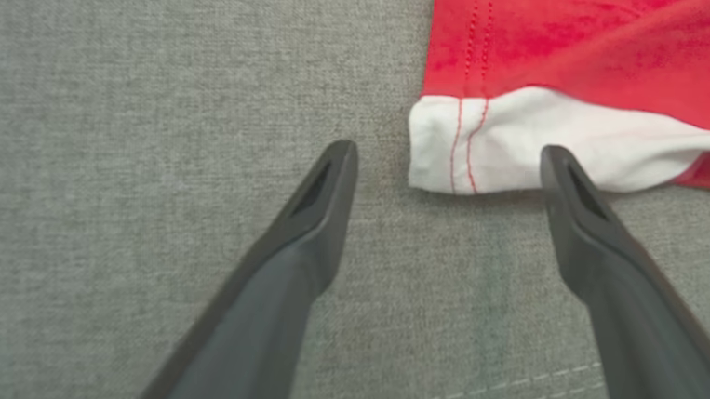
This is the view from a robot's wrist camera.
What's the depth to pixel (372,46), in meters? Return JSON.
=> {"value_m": 0.125}
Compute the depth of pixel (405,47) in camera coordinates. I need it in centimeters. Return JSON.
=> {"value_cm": 12.6}
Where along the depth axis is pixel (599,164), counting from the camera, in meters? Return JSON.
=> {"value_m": 0.109}
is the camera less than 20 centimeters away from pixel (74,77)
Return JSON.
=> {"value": true}
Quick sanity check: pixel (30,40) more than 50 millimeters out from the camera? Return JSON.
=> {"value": true}
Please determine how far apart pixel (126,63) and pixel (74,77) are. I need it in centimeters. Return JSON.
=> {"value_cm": 1.1}
